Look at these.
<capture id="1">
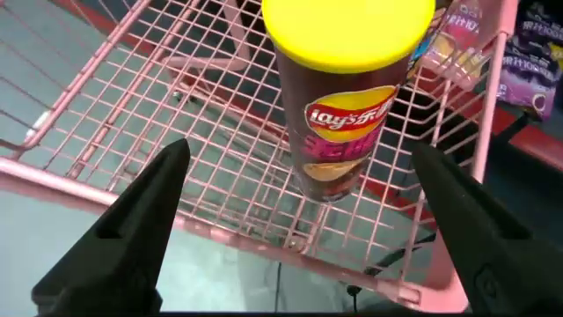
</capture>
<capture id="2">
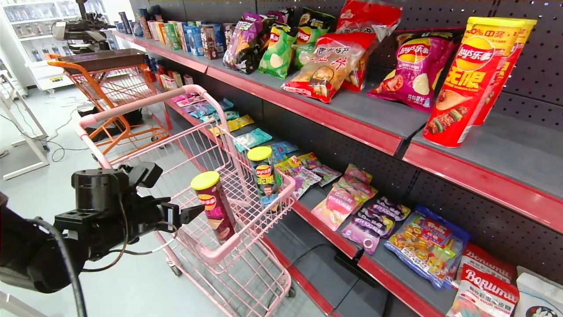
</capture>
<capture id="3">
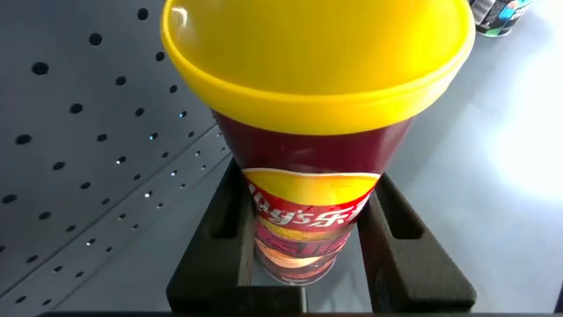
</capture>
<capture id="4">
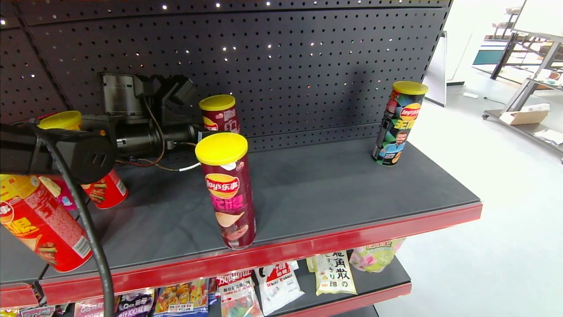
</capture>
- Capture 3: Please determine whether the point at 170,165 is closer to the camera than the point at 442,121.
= yes
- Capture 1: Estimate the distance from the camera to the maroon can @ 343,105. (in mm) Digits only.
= 135
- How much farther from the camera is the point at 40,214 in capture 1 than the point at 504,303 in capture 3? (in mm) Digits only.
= 611
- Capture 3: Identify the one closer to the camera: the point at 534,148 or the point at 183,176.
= point at 183,176
